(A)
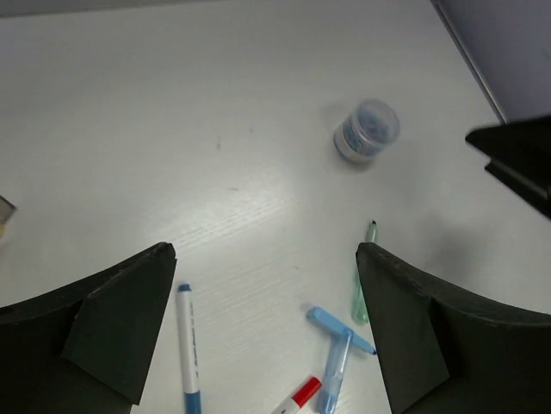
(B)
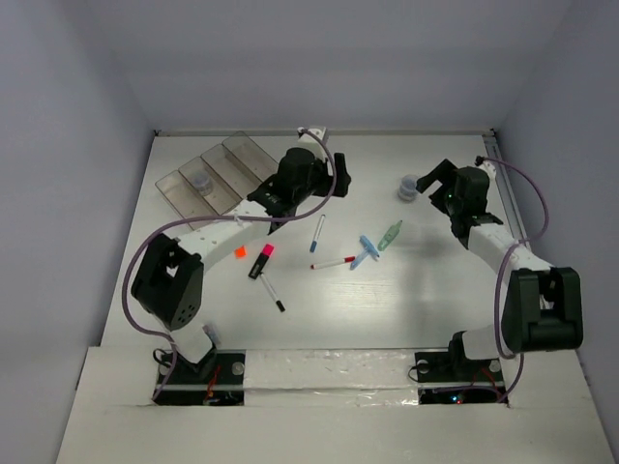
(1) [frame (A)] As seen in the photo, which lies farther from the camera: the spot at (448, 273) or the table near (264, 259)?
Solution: The spot at (448, 273).
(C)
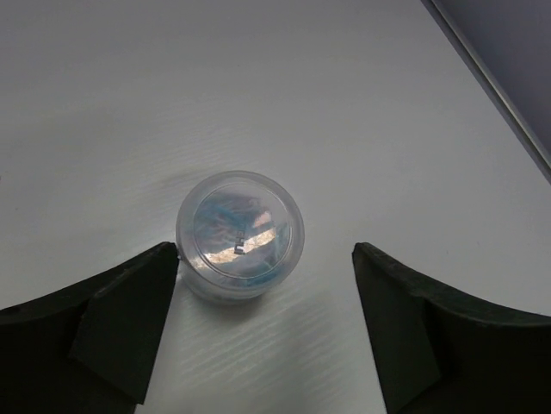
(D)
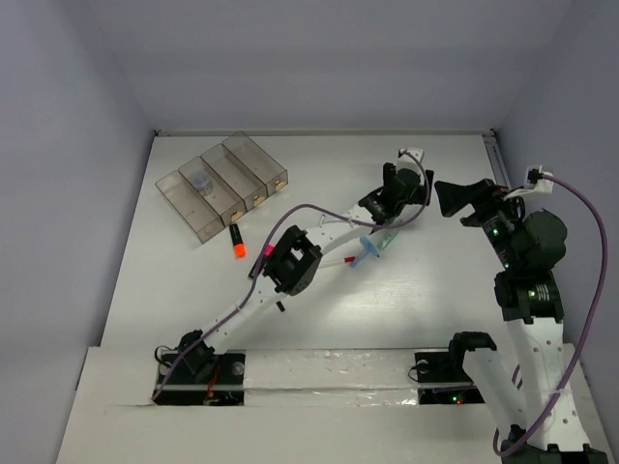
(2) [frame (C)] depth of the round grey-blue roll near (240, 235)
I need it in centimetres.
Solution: 14.9 cm.
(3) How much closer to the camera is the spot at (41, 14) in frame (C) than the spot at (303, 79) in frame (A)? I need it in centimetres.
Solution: 20.9 cm.
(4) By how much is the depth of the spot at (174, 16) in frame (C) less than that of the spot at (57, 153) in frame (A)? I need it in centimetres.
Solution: 6.3 cm.
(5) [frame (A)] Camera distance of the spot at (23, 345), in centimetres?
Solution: 6.3 cm.
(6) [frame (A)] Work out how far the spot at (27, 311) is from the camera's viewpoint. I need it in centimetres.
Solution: 7.3 cm.
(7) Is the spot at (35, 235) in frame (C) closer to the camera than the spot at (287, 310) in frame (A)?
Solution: Yes.
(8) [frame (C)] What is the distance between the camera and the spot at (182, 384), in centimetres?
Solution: 16.6 cm.
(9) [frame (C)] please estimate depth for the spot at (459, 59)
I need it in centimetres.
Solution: 31.0 cm.
